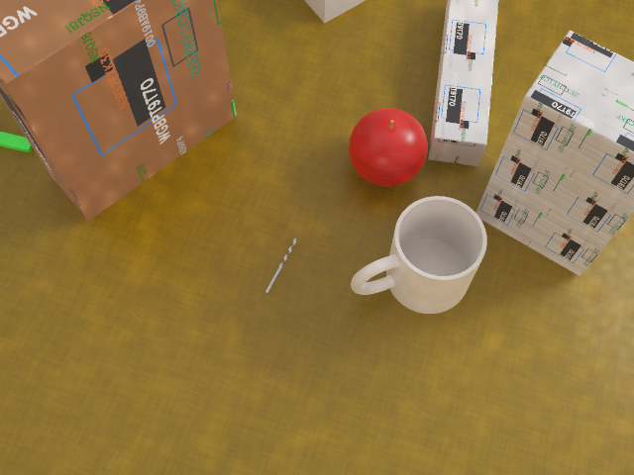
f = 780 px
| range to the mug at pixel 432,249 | 26 inches |
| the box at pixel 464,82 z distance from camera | 27 inches |
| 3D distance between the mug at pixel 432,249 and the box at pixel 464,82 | 6 inches |
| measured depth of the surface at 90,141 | 24 inches |
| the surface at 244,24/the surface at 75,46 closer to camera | the surface at 75,46 |
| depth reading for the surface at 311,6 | 30 inches |
